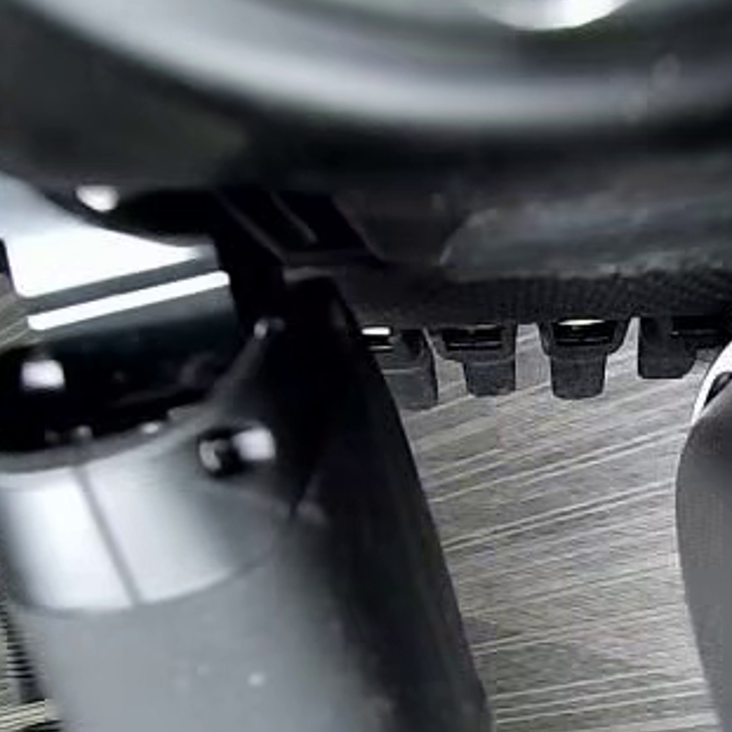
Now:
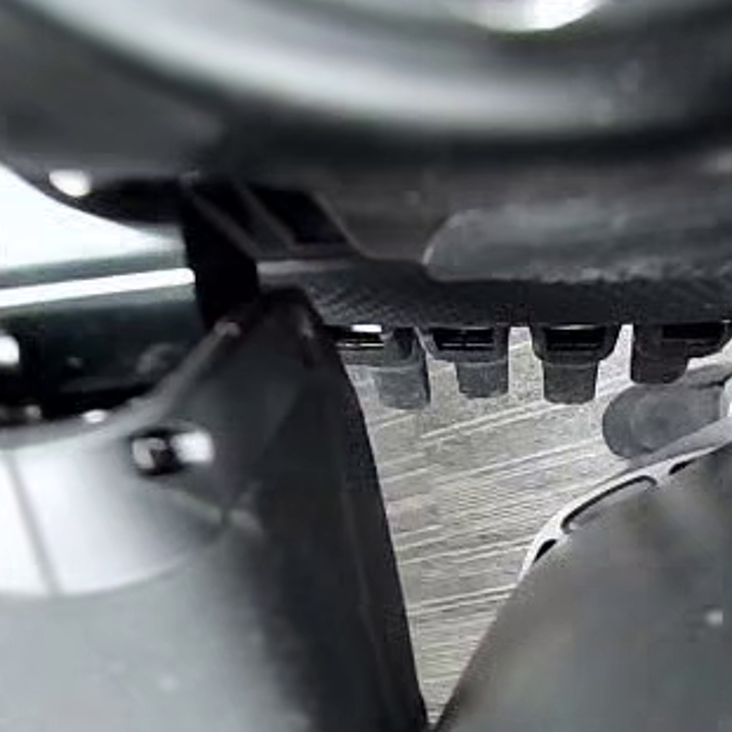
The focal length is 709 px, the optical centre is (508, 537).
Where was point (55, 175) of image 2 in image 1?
moved
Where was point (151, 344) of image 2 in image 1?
moved
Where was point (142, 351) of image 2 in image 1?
moved
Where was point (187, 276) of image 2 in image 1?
moved
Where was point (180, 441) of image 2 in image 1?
moved
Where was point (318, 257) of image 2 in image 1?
on the gripper
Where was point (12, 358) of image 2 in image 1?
moved
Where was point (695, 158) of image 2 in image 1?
on the gripper
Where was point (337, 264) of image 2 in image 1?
on the gripper
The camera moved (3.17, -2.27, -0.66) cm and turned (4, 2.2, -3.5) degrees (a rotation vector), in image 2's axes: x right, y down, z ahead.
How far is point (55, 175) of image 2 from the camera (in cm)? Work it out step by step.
Match in image 1: it moved, so can't triangulate
Depth ≈ 4.6 cm
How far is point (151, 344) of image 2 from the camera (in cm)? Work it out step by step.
Match in image 1: it moved, so can't triangulate
Depth ≈ 5.2 cm
